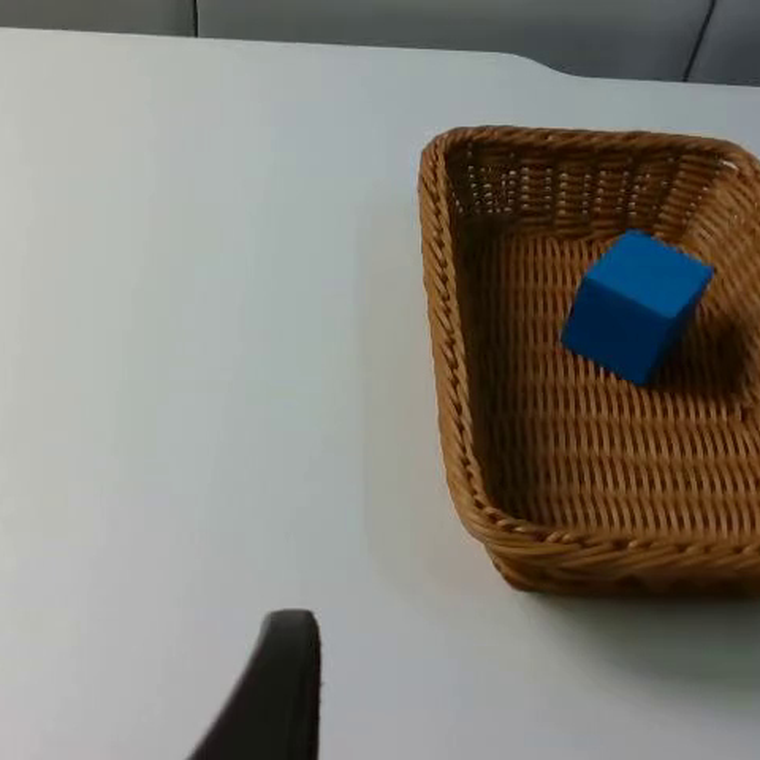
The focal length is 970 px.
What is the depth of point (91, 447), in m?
0.494
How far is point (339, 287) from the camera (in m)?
0.579
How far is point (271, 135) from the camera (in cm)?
68.2
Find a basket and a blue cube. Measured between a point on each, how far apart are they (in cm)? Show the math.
Basket: at (613, 459), depth ≈ 48.7 cm
Blue cube: at (637, 306), depth ≈ 48.7 cm
Gap across the image ≈ 7.8 cm
Depth gap = 48.7 - 48.7 = 0.0 cm
Distance = sqrt(gap across the image^2 + depth gap^2) = sqrt(7.8^2 + 0.0^2) = 7.8 cm
